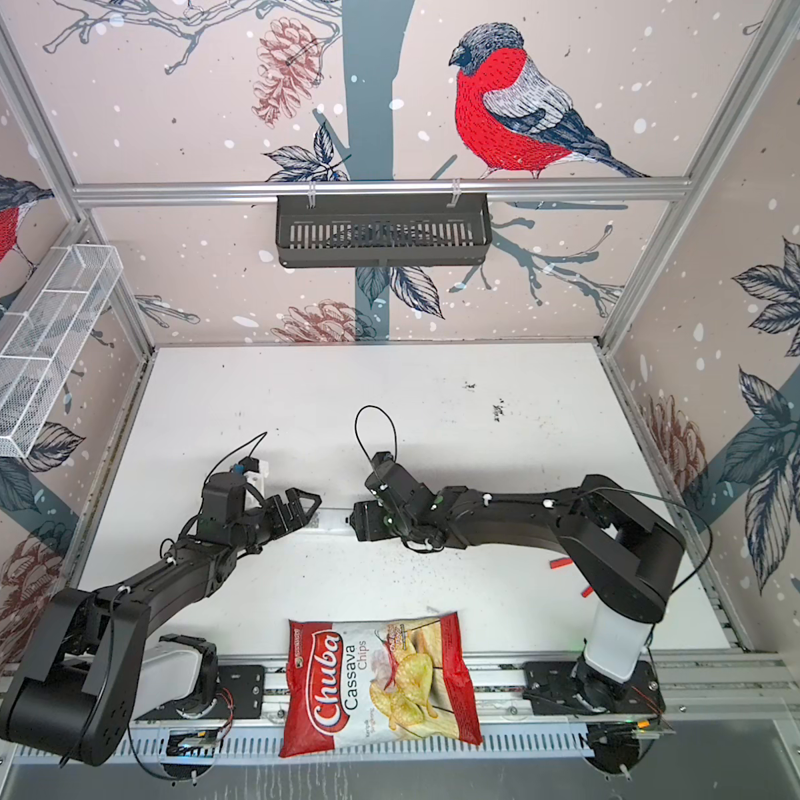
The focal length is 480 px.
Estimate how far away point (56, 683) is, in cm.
42.8
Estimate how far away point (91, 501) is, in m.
1.031
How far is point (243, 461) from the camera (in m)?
0.856
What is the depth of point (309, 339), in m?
1.290
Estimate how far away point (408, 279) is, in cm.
116.6
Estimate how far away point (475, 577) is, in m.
0.865
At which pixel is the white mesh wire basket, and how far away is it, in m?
(3, 415), 0.720 m
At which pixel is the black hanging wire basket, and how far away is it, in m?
(313, 235), 0.970 m
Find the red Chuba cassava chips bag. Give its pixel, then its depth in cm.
(357, 683), 71.3 cm
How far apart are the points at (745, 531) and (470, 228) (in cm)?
73.1
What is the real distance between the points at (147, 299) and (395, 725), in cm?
103.0
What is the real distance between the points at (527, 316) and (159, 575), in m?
1.036
